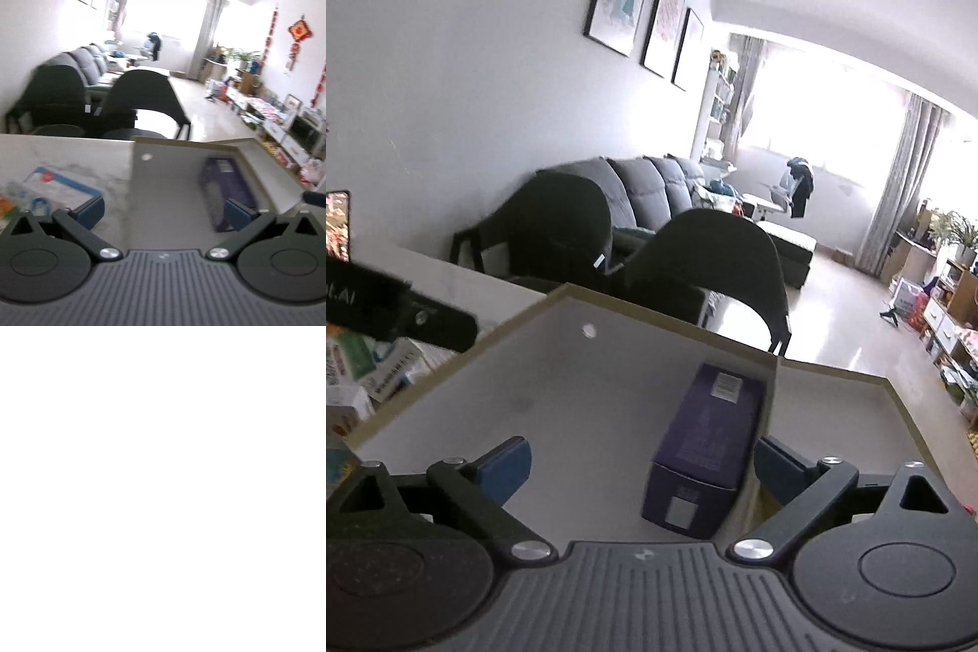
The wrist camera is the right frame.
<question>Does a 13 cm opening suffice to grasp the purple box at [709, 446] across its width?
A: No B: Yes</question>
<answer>B: Yes</answer>
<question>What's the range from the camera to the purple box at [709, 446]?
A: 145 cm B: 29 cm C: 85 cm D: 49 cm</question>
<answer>B: 29 cm</answer>
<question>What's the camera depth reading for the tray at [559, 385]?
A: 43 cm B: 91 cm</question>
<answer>A: 43 cm</answer>
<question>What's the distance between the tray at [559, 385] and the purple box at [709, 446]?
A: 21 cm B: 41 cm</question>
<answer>A: 21 cm</answer>
